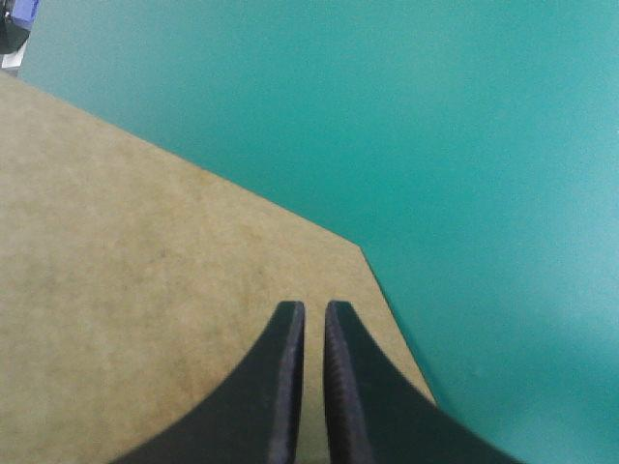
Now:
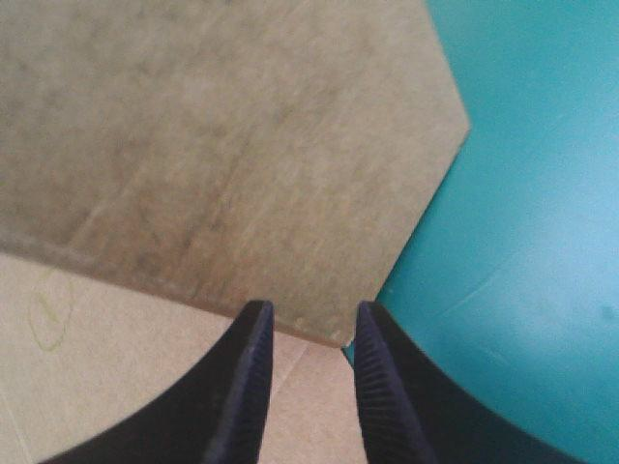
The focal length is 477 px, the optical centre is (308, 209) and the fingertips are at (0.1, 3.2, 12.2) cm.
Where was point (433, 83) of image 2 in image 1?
[310, 234]
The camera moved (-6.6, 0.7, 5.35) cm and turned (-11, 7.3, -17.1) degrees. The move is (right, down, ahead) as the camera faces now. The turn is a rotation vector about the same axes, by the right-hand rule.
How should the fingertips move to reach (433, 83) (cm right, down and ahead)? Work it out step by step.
Match in image 1: (310, 234)
Lens distortion: small
Without the rotation = (310, 234) rotated by (11, -7.3, 17.1) degrees = (256, 133)
Shift in x = 256 - 433 = -177 px
Pixels from centre = 256 - 308 = -52 px
Depth = (focal length × move right - pixels from centre × move ahead) / shift = (477 × (-6.6) - (-52) × 5.35) / (-177) = (-3148.2 - (-278.2)) / (-177) = -2870 / (-177) = 16.2 cm
Right of the camera = (x - centre x) × depth / focal length = (433 - 308) × 16.2 / 477 = 4.2 cm
Down from the camera = (y - centre y) × depth / focal length = (83 - 209) × 16.2 / 477 = -4.3 cm
From the fingertips = (right, down, depth) - fingertips = (4.2, -4.3, 16.2) - (0.1, 3.2, 12.2) = (4.1, -7.5, 4.0) cm
Between the fingers? no
